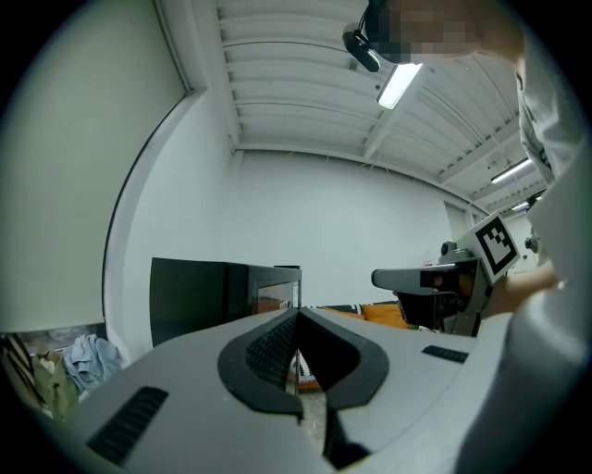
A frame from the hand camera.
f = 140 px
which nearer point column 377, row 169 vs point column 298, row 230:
point column 298, row 230
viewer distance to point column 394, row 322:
1.23 m
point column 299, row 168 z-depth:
1.89 m
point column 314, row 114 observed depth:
1.44 m
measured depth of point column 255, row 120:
1.54 m
